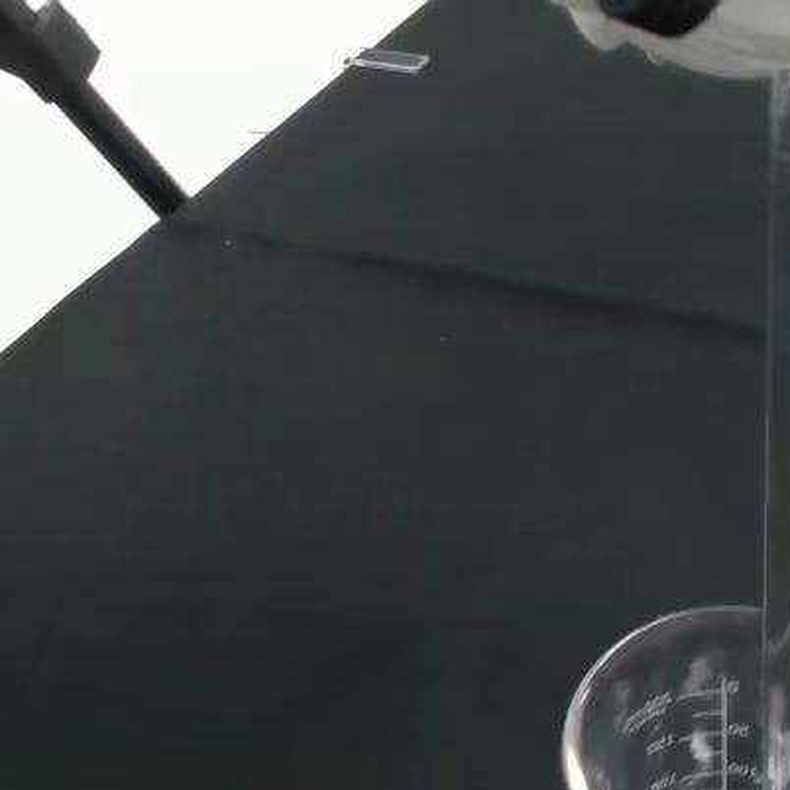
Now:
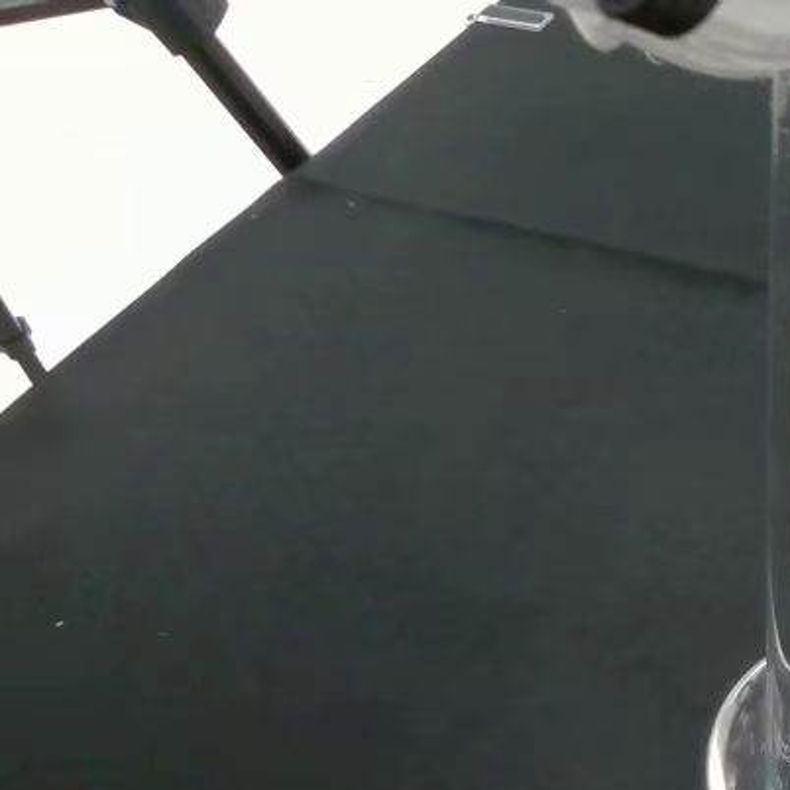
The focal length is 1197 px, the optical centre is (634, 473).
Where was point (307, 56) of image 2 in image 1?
[196, 109]
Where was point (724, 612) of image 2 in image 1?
[601, 618]
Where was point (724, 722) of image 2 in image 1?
[579, 702]
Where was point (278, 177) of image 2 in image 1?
[154, 220]
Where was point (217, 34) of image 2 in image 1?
[89, 81]
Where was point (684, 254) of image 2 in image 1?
[560, 282]
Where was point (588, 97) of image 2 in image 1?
[464, 136]
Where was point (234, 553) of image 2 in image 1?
[113, 587]
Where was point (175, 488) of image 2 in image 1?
[52, 527]
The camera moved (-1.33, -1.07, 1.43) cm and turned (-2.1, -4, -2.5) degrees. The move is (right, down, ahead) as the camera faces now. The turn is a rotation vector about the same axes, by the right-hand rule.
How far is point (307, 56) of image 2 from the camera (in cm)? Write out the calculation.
Match in image 1: (196, 109)
Lens distortion: small
Without the rotation = (196, 109) rotated by (2.1, 4, 2.5) degrees = (301, 52)
Shift in x = 301 − 307 = -6 px, too small to triangulate
Depth by eye ≈ 208.4 cm
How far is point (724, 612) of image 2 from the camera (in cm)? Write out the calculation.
Match in image 1: (601, 618)
Lens distortion: small
Without the rotation = (601, 618) rotated by (2.1, 4, 2.5) degrees = (679, 574)
Shift in x = 679 − 724 = -45 px
Pixels from centre = 679 − 634 = 45 px
Depth = (focal length × move right − pixels from centre × move ahead) ÷ shift = (1197 × (-1.33) − 45 × 1.43) ÷ (-45) = (-1592.01 − 64.35) ÷ (-45) = -1656.36 ÷ (-45) = 36.8 cm
